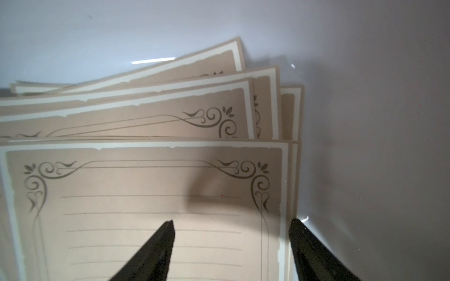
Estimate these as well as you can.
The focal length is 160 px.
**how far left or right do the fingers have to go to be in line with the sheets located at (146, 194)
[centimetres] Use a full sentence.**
The side offset from the fingertips to the sheets located at (146, 194) works out to 5.6 cm to the left.

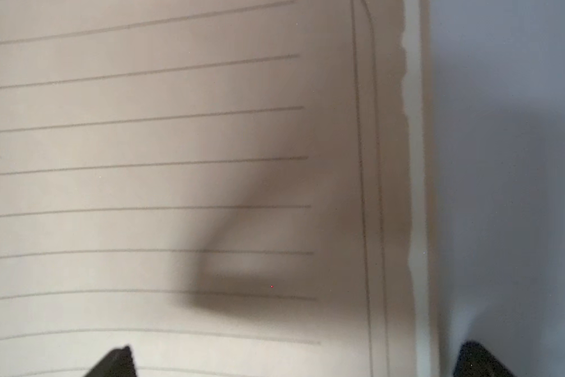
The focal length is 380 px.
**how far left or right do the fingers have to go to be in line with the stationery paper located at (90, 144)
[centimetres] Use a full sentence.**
The side offset from the fingertips to the stationery paper located at (90, 144) works out to 5.8 cm to the left.

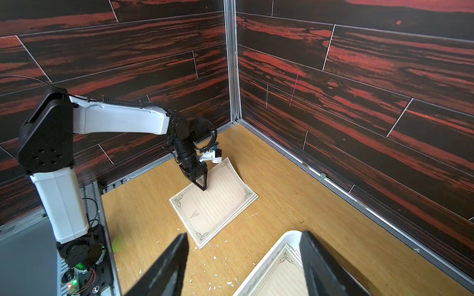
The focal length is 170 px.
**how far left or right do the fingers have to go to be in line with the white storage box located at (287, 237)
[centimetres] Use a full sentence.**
The side offset from the fingertips to the white storage box located at (287, 237) works out to 13.1 cm to the right.

